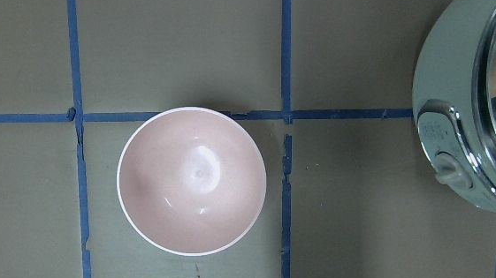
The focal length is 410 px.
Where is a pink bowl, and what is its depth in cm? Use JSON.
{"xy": [192, 182], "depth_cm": 46.8}
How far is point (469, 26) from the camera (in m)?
0.327
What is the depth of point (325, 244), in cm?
47.1
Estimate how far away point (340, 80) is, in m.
0.445
